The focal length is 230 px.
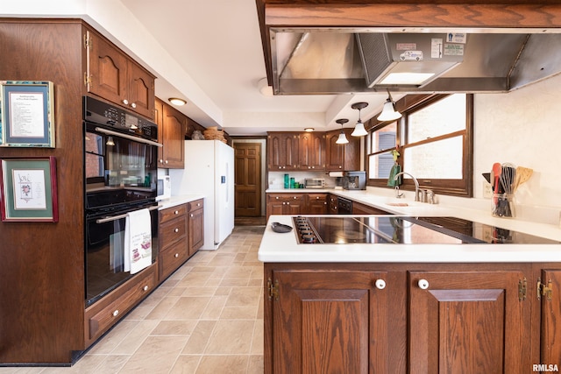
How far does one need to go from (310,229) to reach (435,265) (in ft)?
1.68

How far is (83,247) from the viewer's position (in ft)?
4.54

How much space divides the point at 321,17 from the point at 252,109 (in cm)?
356

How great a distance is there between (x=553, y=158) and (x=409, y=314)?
145 centimetres

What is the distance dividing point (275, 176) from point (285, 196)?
2.62 feet

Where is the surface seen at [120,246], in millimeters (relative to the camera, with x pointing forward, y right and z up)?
(1665, -1175, -438)

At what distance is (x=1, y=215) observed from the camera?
1329 mm

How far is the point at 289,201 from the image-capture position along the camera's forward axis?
4457 mm

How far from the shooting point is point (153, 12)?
1.72 metres

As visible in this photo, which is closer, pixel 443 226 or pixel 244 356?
pixel 443 226

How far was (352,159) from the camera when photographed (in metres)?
4.64

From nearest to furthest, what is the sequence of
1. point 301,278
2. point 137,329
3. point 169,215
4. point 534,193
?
point 301,278 < point 534,193 < point 137,329 < point 169,215

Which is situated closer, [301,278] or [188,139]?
[301,278]

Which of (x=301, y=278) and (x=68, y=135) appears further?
(x=68, y=135)

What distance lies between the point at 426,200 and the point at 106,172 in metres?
2.82

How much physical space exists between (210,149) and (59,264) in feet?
7.88

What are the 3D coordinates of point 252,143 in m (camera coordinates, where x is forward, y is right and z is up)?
(6.33, -0.77, 1.22)

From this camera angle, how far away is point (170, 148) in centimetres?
301

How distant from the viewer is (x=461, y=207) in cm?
198

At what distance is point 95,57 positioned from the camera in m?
1.46

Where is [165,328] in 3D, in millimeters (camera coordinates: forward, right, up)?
(1739, -884, -1083)

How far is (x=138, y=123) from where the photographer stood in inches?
73.1

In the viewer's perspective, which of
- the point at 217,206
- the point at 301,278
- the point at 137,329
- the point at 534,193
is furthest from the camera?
the point at 217,206
